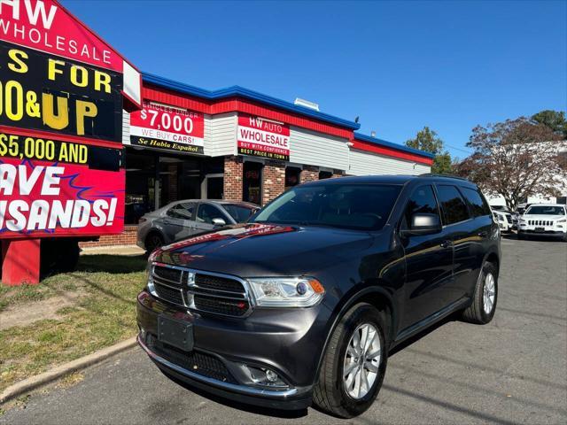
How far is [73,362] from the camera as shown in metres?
3.89

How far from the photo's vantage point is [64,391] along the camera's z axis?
350 centimetres

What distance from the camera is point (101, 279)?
6.97 m

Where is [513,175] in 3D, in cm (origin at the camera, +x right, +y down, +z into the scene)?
(1353, -216, 2548)

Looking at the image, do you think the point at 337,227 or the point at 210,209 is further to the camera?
the point at 210,209

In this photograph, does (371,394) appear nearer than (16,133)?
Yes

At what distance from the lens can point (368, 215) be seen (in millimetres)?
3828

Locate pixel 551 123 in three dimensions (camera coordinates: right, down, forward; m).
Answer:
(44.09, -14.65, 71.25)

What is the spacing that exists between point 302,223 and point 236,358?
1.60m

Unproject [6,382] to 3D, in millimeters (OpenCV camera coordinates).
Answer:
(-2234, 1376, 3494)

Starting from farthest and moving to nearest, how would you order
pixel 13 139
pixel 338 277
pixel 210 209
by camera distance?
pixel 210 209, pixel 13 139, pixel 338 277

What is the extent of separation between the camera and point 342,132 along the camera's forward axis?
1867 centimetres

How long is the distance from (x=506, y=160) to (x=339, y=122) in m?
13.2

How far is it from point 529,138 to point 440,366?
25.9 meters

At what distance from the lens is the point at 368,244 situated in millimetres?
3307

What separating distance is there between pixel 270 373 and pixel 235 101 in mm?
11952

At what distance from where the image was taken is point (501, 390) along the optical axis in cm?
365

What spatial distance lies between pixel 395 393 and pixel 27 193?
17.7ft

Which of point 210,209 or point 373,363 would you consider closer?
point 373,363

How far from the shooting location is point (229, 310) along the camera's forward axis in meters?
2.80

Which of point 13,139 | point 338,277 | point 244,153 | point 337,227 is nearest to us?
point 338,277

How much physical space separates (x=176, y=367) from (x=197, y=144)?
447 inches

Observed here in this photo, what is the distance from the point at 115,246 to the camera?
1214 cm
